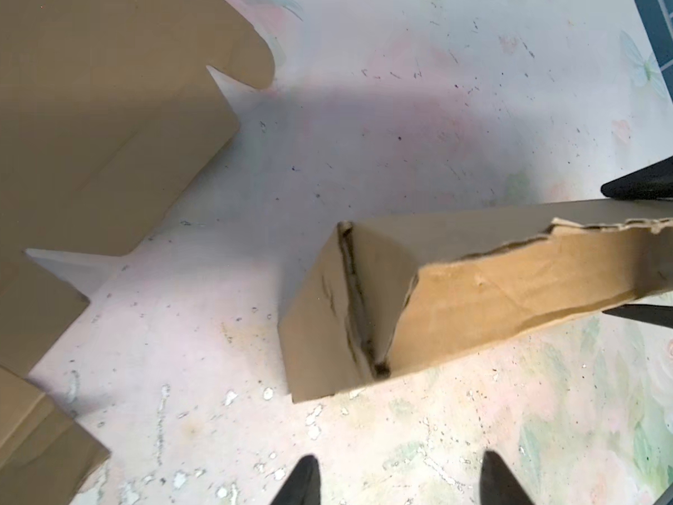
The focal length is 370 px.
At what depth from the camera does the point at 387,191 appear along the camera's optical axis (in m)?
0.319

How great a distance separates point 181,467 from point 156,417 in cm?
3.2

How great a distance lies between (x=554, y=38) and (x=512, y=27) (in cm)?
7.0

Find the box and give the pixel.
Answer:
[484,287]

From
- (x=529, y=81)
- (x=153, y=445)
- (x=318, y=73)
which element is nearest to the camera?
(x=153, y=445)

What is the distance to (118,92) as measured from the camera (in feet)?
0.901

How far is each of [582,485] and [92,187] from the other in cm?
45.2

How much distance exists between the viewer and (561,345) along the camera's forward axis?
0.341 metres

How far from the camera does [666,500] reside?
340 millimetres

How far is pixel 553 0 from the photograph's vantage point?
0.448 meters

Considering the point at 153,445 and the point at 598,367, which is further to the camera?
the point at 598,367

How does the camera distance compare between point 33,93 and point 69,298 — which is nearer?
point 69,298

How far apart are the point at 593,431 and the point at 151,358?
387 millimetres

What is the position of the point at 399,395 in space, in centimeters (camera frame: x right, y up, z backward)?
(5.2, -10.4, -28.6)

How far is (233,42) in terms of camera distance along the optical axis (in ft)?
0.994

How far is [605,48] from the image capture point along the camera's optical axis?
0.466 meters

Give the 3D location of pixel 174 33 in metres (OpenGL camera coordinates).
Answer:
(-0.112, 0.147, -0.293)

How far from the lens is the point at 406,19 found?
365 mm
